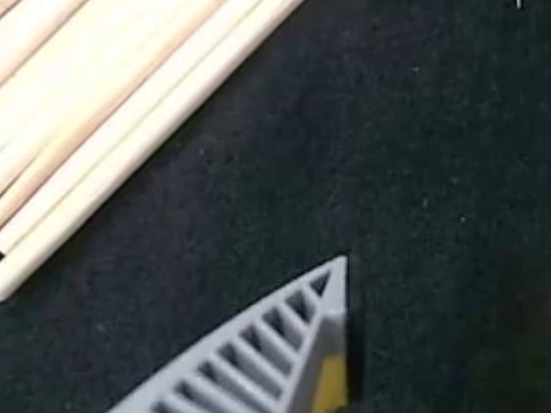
Am I right that the spot at 482,398 is closer to the camera than the spot at 54,200, or not? Reply YES or NO. YES
Find the depth of the spot at 218,310. Give it in centimetres. Tell me briefly. Estimated at 16.6cm.
What depth does the camera see the spot at 86,126 at (centimetres)? Answer in a sentence. The depth is 17.9cm.
Find the depth of the spot at 374,30. Give it in centimetres. Answer in a sentence. It's about 17.4cm away.
Based on this photo, what's the distance between the spot at 218,310 and the spot at 482,398 (centimetres)? Tell me briefly. About 4.9cm, straight-line.
Tell me the distance from the viewpoint to the spot at 140,28. Give it in centimetres. Answer in a sentence. The spot at 140,28 sits about 18.2cm away.
